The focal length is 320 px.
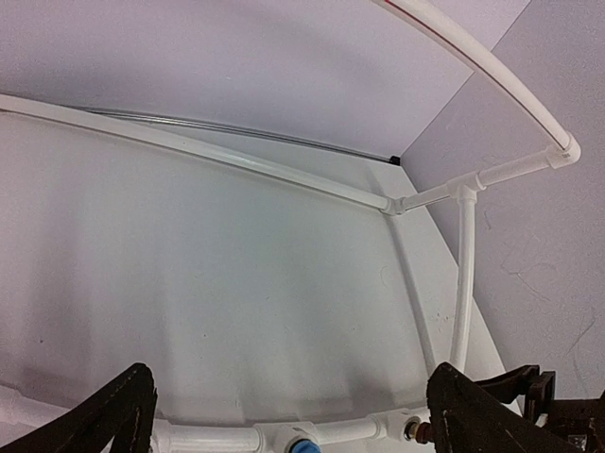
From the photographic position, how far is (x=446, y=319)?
21.36 inches

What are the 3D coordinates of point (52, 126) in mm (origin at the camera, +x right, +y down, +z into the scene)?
(-387, -150, 398)

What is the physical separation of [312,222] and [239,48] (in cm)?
32.6

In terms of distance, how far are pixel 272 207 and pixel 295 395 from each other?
0.949 ft

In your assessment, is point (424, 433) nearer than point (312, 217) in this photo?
Yes

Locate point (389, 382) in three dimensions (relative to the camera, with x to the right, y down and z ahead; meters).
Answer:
(0.136, 0.230, 0.406)

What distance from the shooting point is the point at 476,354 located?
0.52m

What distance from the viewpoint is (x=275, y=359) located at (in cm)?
36.0

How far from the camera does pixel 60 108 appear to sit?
404 millimetres

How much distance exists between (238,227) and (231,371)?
20.4 cm

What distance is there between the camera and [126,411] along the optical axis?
0.237ft

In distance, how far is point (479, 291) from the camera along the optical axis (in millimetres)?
640

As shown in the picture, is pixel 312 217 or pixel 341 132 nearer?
pixel 312 217

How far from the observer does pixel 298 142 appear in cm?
68.5

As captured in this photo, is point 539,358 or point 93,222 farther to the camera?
point 539,358

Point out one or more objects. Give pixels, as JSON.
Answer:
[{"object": "blue faucet", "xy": [301, 445]}]

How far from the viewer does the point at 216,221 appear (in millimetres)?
447

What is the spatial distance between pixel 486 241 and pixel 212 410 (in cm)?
64.2
